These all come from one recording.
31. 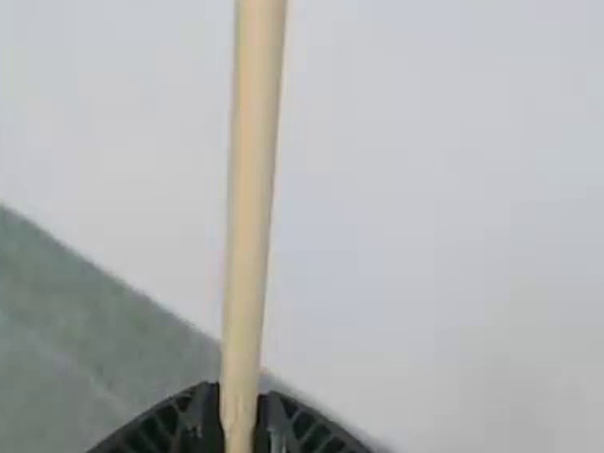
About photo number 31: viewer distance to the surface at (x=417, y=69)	0.388 metres
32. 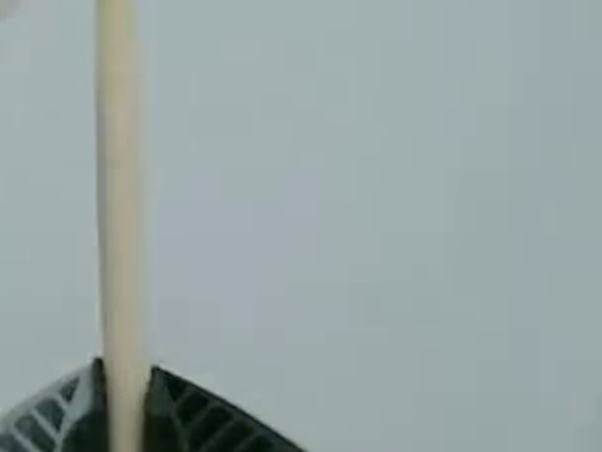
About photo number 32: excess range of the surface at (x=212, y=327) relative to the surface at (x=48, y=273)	0.071 metres
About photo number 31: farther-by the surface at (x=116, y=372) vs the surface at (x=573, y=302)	0.077 metres
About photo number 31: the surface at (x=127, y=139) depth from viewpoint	0.483 metres
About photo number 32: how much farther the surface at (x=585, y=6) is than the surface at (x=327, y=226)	0.078 metres
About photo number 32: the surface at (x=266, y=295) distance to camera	0.472 metres
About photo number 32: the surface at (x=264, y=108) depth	0.433 metres
